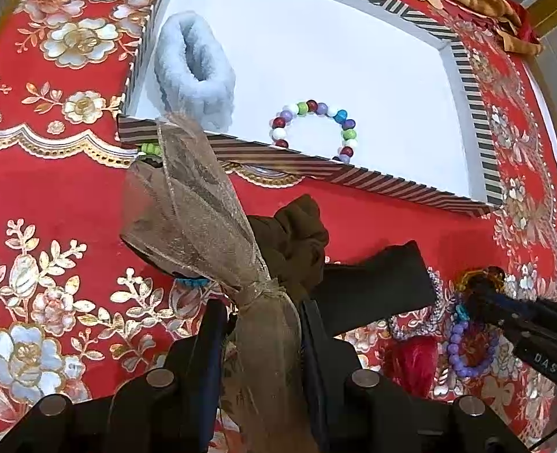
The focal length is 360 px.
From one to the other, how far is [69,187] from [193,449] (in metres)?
0.192

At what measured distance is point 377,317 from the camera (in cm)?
22.7

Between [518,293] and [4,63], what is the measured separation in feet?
1.743

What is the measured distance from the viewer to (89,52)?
0.728ft

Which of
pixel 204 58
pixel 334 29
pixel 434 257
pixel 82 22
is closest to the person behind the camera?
pixel 204 58

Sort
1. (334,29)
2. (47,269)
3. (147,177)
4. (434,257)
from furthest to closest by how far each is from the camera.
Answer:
(334,29), (434,257), (47,269), (147,177)

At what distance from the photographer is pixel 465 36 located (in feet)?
1.438

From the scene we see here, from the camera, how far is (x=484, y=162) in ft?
1.039

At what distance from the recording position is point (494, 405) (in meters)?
0.285

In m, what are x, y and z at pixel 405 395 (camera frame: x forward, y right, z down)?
(0.072, 0.030, 0.039)

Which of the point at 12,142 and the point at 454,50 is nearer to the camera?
the point at 12,142

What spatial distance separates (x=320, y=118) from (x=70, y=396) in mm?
268

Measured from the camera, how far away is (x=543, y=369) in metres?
0.183

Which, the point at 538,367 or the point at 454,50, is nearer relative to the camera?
the point at 538,367

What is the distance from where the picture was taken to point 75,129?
20.7 cm

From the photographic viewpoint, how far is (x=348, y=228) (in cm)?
26.4

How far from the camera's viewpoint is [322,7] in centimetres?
31.8

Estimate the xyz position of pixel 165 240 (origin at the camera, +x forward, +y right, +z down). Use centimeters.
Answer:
(11.5, -3.8, 0.5)

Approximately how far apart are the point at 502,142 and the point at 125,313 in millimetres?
459

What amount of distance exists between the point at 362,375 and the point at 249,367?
0.119 feet

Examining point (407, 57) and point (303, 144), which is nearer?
point (303, 144)

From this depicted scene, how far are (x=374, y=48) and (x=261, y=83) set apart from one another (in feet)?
0.492

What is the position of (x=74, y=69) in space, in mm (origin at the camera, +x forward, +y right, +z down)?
(215, -150, -118)
